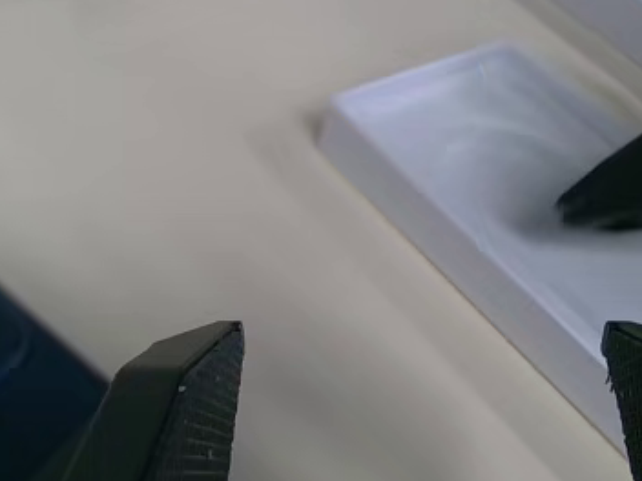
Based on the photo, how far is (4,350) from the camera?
16.1cm

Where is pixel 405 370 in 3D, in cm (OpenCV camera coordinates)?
(2.2, 3.4, 18.5)

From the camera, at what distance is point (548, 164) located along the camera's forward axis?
9.84 inches

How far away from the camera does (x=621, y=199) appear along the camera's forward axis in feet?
0.644

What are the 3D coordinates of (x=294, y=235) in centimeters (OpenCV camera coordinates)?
(-0.7, -0.1, 21.0)

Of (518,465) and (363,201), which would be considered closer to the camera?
(518,465)

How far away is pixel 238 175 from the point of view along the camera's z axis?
222 millimetres

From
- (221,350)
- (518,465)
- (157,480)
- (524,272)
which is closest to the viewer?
(157,480)

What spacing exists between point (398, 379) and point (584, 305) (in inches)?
2.60

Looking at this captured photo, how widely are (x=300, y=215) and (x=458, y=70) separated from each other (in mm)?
99

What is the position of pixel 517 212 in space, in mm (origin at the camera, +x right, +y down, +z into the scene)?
(63, -9, 230)

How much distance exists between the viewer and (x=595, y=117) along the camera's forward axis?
0.894 feet

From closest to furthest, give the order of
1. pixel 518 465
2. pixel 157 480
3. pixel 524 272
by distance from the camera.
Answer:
pixel 157 480
pixel 518 465
pixel 524 272

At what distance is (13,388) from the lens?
0.157m

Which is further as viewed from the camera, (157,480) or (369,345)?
(369,345)

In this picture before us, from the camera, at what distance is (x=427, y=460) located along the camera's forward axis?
16.7 cm

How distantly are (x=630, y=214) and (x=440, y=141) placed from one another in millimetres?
72

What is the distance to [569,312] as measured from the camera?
8.07 inches

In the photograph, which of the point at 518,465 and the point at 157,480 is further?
the point at 518,465

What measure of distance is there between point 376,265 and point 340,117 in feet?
0.169

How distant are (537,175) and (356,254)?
3.02 inches

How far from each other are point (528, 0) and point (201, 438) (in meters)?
0.314

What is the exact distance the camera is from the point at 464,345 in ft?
0.637
